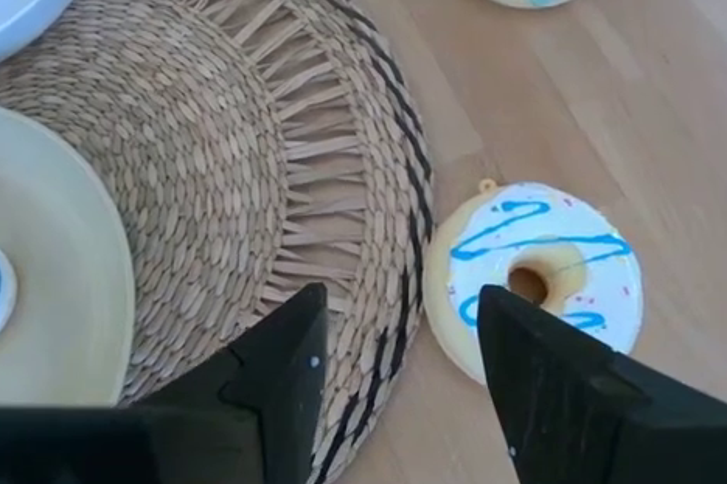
**Question:** Which side of centre, left or right, is the only one the cream donut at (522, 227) is present in?
**Answer:** right

**Question:** Rotate the picture 90 degrees clockwise: which edge, bottom or top, is the cream donut now closer to?
**Answer:** bottom

